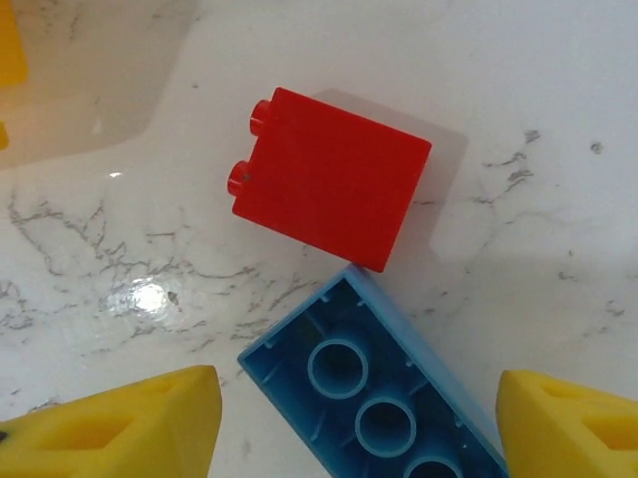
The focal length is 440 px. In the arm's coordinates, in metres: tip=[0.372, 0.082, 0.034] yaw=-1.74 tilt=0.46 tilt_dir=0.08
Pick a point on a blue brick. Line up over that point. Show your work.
Blue brick: at (355, 380)
Spot straight below the gripper: (359, 391)
Offset right in the image ≈ -0.001 m
Offset up in the image ≈ 0.002 m
Image right, in the arm's axes = (cos(yaw), sin(yaw)) = (cos(-1.74), sin(-1.74)) = (-0.168, -0.986)
Image up, in the arm's axes = (-sin(yaw), cos(yaw)) = (0.986, -0.168)
Move = offset right × image right + offset up × image up = -0.001 × (-0.168, -0.986) + 0.002 × (0.986, -0.168) = (0.002, 0.001) m
Goal = tip + move = (0.372, 0.082) + (0.002, 0.001) = (0.374, 0.083) m
Length of the move = √(0.002² + 0.001²) = 0.002 m
Lined up to begin with (within 0.02 m)? 0.002 < 0.02, so yes
